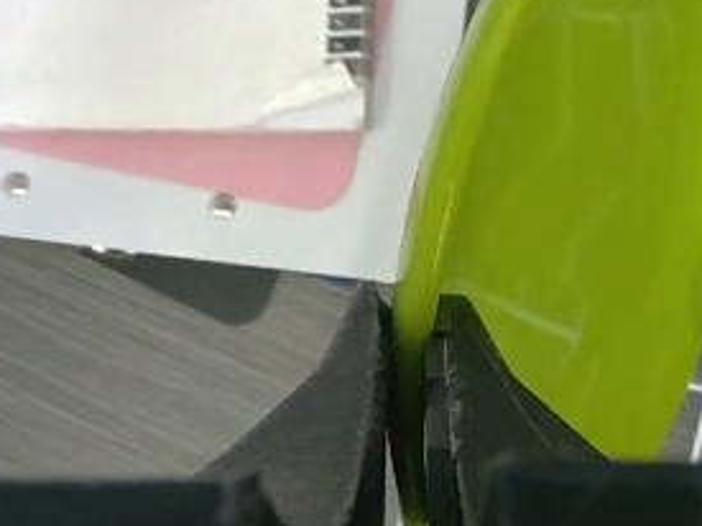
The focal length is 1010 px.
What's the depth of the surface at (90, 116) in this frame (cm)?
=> Looks like 34 centimeters.
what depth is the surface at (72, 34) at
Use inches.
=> It's roughly 13 inches from the lens.
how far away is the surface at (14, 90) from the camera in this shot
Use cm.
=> 35 centimeters from the camera.
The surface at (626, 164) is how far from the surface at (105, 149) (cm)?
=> It's about 20 centimeters.
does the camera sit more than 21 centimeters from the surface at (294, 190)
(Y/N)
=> Y
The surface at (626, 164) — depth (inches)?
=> Close to 8 inches.
